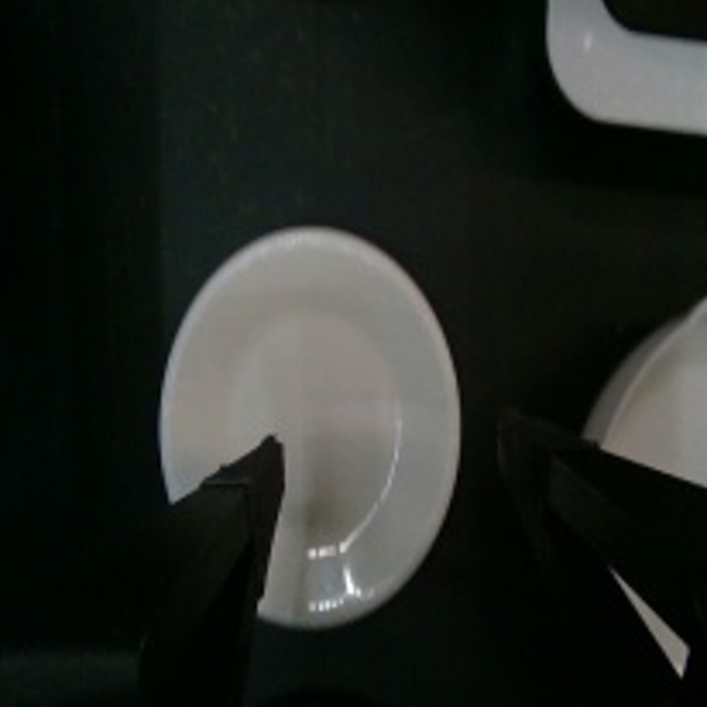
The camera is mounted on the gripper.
1. How much distance separates the camera from the spot at <1, 619>?
20.7 cm.
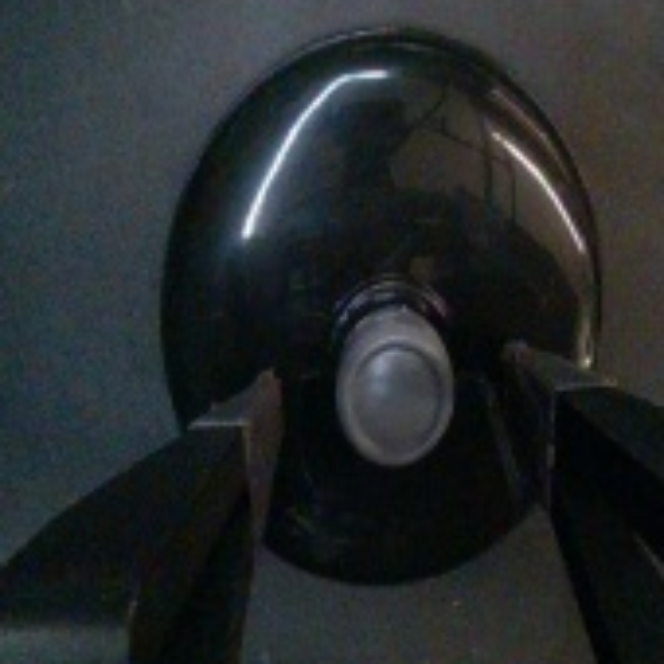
2. How much distance separates the camera from the pot lid at <326, 177>?
13.9 cm.
